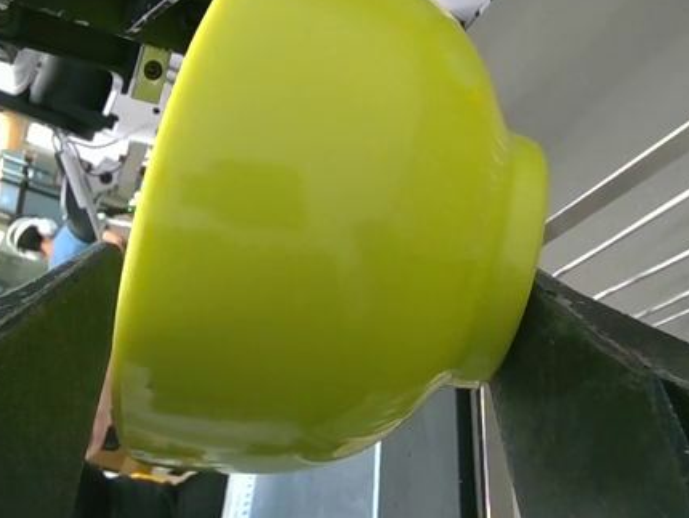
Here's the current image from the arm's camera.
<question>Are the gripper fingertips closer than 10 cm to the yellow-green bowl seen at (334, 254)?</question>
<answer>yes</answer>
